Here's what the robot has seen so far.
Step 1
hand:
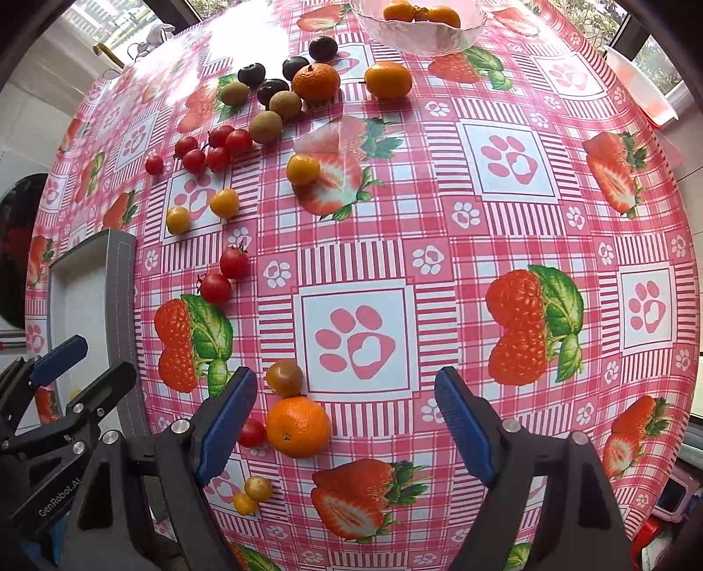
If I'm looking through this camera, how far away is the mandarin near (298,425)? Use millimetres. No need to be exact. roughly 136 millimeters
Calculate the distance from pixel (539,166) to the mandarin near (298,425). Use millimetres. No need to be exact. roughly 245 millimeters
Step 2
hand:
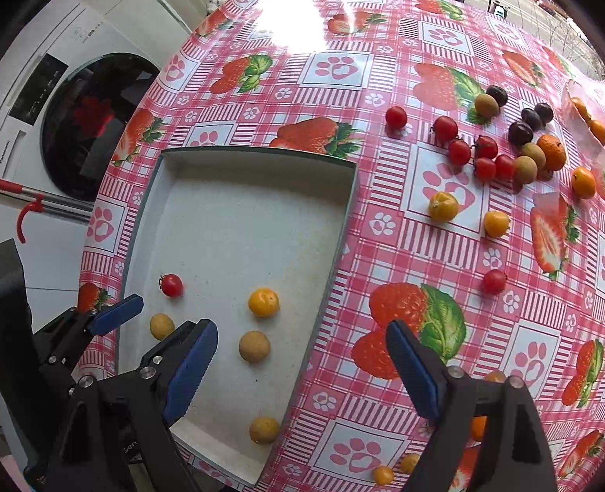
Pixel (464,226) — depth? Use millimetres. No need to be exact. roughly 159 millimeters
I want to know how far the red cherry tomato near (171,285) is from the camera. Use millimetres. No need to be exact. roughly 199 millimeters
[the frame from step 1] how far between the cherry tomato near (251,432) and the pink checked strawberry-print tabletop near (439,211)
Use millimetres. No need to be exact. roughly 189 millimeters
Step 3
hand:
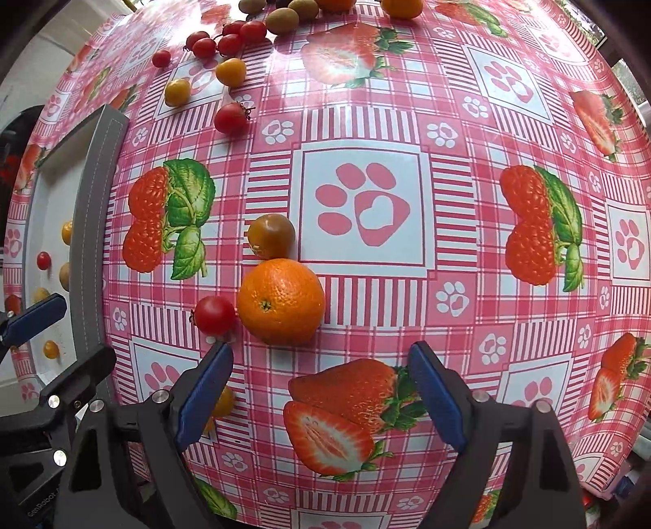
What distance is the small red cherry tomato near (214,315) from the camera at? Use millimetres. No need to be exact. roughly 116 millimeters
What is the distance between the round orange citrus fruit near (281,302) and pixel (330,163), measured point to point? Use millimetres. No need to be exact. roughly 78 millimeters
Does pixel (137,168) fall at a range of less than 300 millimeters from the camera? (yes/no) yes
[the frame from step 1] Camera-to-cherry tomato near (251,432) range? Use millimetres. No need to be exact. roughly 155 millimeters
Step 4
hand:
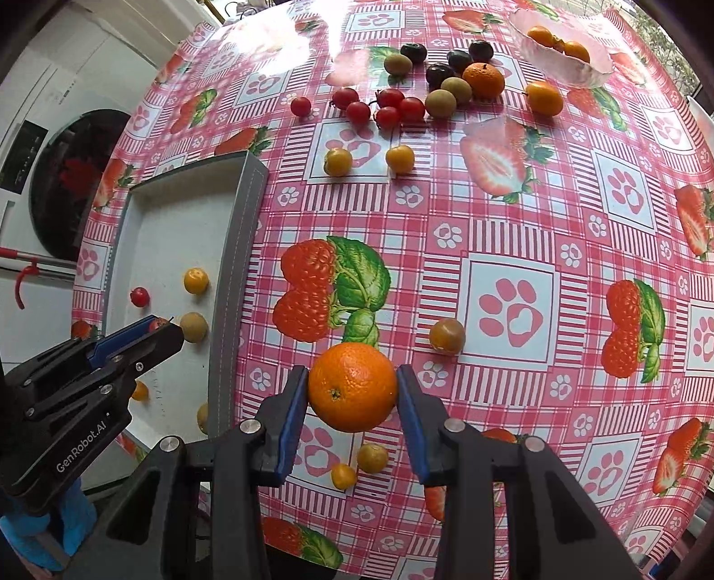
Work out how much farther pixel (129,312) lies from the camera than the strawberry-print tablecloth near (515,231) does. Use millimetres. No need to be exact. roughly 86 millimeters
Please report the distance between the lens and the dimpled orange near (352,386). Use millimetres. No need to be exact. roughly 99 millimeters
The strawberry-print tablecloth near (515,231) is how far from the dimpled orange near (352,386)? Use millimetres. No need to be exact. roughly 153 millimeters
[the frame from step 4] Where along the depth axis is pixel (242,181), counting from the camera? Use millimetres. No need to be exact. roughly 189 millimeters
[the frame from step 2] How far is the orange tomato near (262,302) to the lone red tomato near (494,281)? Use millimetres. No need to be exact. roughly 173 millimeters
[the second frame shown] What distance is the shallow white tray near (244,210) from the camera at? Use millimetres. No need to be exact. roughly 209 millimeters
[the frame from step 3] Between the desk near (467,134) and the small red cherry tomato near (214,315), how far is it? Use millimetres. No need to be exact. roughly 176 millimeters
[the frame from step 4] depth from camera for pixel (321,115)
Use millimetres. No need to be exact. roughly 224 millimeters
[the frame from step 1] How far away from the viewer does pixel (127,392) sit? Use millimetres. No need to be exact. roughly 112 millimeters
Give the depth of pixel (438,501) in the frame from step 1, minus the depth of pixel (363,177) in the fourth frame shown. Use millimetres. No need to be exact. -56 millimeters
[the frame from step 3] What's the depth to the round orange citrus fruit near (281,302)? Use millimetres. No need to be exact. roughly 96 millimeters
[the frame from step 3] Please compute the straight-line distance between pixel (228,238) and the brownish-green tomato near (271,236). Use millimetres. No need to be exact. roughly 38 millimeters
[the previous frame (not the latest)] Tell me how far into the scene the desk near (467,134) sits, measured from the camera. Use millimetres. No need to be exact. roughly 113 millimeters
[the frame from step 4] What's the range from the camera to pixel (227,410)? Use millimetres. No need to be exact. roughly 194 millimeters
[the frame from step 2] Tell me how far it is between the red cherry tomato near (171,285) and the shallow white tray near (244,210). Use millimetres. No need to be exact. roughly 97 millimeters
